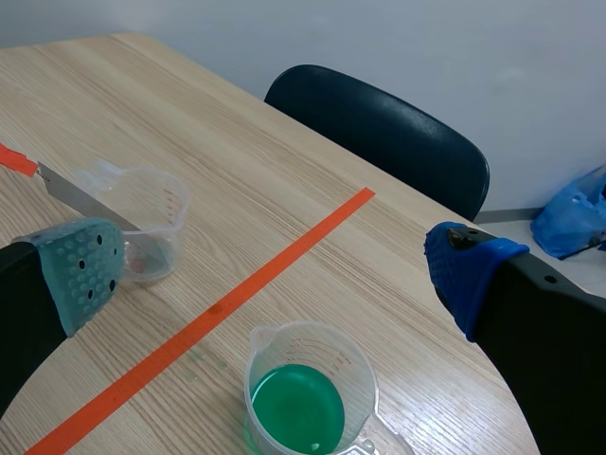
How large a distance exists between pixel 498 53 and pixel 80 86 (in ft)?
3.626

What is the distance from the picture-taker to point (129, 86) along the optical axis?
0.649 metres

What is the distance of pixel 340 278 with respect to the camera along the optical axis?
1.443ft

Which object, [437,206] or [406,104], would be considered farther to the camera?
[406,104]

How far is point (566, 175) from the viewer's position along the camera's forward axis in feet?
5.399

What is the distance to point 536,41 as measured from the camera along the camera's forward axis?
3.614 ft

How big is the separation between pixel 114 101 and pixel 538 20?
45.11 inches

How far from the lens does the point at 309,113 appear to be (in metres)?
0.694

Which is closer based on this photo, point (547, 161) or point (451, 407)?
point (451, 407)

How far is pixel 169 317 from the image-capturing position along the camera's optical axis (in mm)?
362

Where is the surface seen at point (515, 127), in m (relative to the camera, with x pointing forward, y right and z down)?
(1.346, 0.758, -0.359)

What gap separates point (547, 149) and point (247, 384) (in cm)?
164.9

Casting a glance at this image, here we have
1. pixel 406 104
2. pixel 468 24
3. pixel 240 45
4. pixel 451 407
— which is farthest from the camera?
pixel 468 24

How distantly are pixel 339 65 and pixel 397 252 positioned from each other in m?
0.692

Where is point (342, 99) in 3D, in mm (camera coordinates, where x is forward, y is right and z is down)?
(677, 61, -231)

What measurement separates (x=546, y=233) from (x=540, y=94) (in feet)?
2.392

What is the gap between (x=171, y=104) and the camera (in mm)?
636

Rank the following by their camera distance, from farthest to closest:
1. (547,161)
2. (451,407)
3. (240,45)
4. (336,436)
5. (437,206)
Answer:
(547,161) → (240,45) → (437,206) → (451,407) → (336,436)

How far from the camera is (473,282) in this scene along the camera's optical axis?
9.1 cm

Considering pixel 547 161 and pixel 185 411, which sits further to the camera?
pixel 547 161

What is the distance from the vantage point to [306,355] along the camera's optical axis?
11.54 inches

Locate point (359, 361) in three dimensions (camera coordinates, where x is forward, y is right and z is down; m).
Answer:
(0.277, 0.038, 0.102)

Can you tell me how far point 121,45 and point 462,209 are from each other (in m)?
0.733
